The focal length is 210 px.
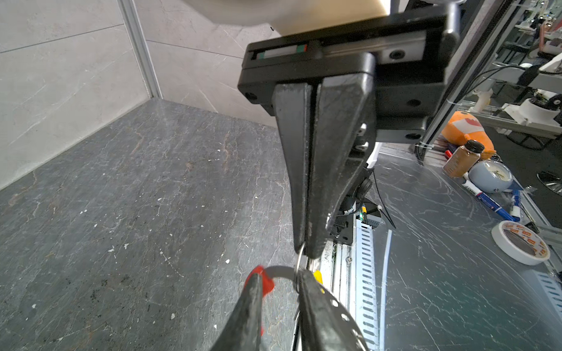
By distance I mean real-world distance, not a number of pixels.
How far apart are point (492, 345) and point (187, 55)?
1025 millimetres

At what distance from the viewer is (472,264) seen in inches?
17.51

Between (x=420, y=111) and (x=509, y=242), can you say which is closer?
(x=420, y=111)

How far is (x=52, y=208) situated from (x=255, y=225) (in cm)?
44.3

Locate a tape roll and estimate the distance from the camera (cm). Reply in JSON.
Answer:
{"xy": [521, 243], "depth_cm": 46.5}

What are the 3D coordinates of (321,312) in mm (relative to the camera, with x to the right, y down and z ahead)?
(12, 39, 65)

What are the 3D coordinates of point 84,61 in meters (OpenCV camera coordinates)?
(-0.575, -0.310, 0.586)

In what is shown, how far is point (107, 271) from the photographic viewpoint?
1.237 ft

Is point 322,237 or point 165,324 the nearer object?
point 322,237

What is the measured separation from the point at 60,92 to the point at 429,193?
3.433 ft

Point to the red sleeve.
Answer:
[267, 283]

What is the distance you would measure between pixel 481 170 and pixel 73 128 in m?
1.18

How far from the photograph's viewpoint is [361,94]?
81mm

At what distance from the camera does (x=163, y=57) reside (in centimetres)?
74.8

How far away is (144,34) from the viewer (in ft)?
2.32

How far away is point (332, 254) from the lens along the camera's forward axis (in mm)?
437

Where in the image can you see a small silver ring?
(300, 263)

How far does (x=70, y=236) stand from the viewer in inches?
16.21

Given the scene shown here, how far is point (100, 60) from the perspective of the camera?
624 mm

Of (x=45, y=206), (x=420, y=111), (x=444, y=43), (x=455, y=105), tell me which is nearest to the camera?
(x=444, y=43)
